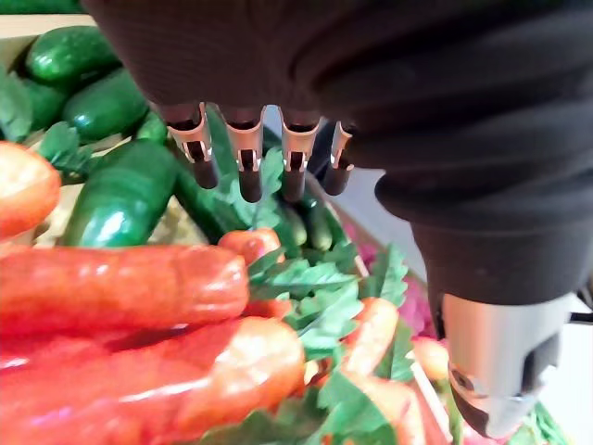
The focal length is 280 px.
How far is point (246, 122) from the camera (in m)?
0.130
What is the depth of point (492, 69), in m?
0.042
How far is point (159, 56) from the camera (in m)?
0.065
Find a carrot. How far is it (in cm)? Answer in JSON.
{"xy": [87, 280], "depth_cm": 5.8}
